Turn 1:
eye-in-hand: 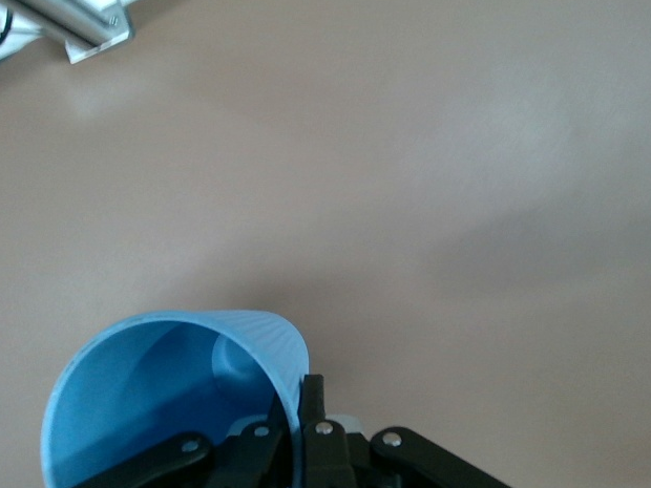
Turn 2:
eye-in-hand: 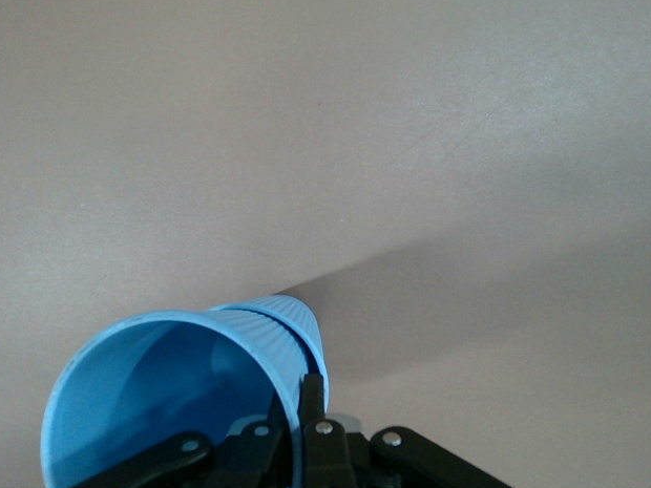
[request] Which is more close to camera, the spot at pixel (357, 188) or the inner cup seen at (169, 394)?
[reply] The inner cup seen at (169, 394).
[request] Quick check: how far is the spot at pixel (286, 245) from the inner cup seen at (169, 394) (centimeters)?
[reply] 13 centimeters.
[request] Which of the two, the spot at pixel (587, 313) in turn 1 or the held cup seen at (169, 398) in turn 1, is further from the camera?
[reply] The spot at pixel (587, 313) in turn 1.
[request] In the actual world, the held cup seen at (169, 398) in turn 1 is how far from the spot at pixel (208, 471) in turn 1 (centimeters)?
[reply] 9 centimeters.
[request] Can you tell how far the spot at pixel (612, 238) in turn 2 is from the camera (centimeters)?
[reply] 28 centimeters.
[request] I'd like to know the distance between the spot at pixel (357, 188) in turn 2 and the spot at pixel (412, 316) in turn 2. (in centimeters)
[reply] 10 centimeters.
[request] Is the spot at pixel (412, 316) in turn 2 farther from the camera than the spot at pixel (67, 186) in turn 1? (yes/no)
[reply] No.
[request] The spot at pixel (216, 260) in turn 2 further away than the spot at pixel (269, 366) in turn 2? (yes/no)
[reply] Yes.
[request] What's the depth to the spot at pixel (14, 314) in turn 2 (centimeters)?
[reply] 31 centimeters.
